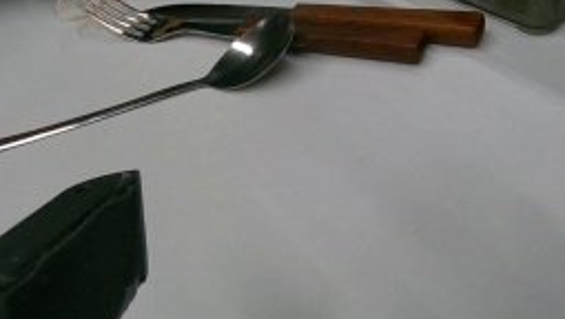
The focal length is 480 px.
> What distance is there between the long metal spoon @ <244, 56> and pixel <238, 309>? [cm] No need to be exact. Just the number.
12
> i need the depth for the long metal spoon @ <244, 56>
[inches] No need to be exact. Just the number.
9
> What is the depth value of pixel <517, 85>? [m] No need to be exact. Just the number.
0.19
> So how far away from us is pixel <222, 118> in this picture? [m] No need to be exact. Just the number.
0.22
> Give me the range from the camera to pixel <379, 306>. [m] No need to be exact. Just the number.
0.14
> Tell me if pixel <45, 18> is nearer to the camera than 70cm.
yes
